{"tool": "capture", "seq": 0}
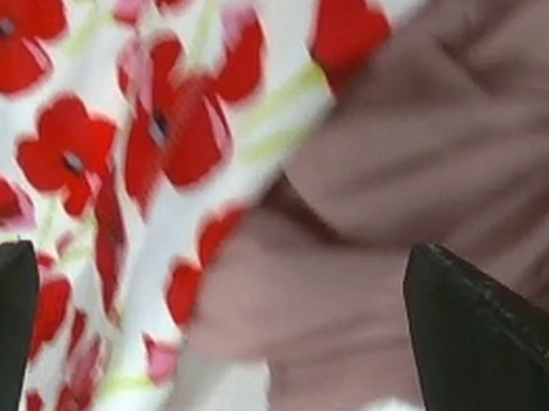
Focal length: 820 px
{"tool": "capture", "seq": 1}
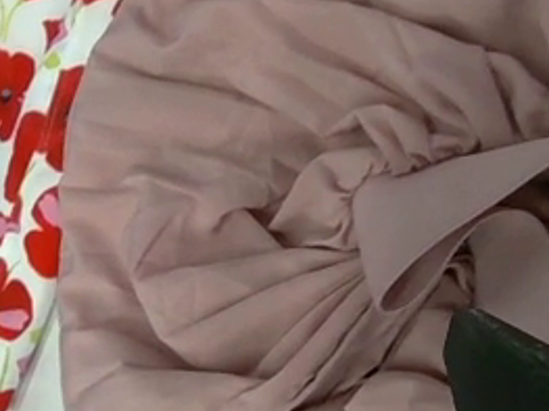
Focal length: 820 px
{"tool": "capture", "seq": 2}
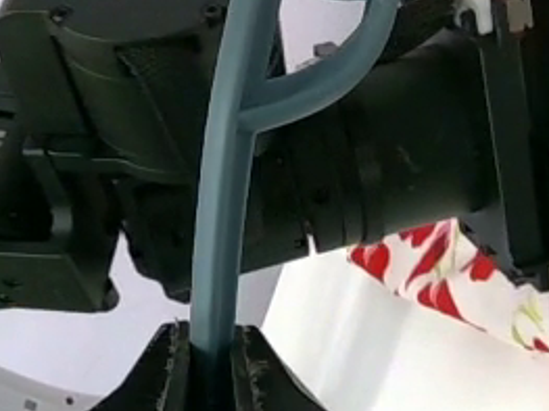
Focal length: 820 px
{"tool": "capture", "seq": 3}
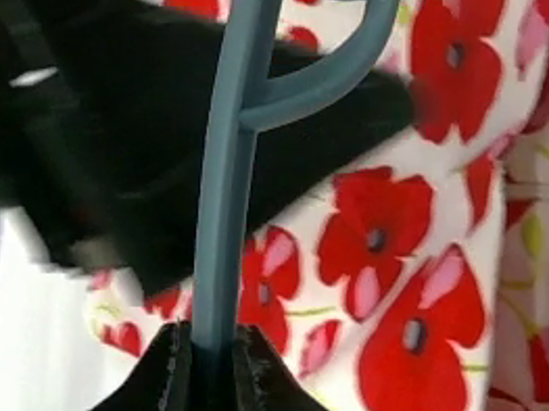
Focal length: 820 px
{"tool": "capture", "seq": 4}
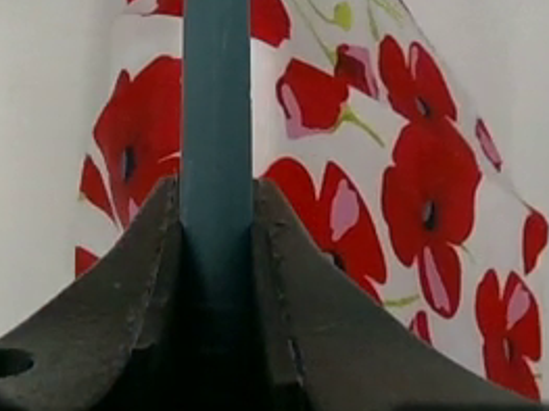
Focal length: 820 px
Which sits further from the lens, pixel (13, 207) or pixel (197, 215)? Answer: pixel (13, 207)
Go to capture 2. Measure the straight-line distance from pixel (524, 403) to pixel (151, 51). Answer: 24.9cm
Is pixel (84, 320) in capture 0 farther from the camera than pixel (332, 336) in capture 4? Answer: yes
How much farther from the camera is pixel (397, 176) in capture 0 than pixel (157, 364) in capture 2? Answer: 10.5cm
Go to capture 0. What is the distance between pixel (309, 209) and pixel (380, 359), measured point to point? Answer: 4.6cm
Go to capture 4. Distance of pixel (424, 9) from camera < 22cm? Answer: no
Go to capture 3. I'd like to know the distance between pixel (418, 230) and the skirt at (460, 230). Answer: 2.5cm
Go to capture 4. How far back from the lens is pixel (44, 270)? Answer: 45.3cm
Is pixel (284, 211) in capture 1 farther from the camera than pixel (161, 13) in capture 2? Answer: yes
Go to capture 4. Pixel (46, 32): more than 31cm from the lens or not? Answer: yes
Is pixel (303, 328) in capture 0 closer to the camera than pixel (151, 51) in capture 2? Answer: no
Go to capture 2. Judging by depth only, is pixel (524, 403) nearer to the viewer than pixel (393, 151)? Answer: no
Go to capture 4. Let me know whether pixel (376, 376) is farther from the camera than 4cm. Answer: yes
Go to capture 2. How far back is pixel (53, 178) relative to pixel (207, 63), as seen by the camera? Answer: 4.1cm
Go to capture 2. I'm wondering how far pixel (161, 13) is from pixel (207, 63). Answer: 1.6cm
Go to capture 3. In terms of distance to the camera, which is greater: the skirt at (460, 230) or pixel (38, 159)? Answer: the skirt at (460, 230)
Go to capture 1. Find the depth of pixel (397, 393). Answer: 21.9cm
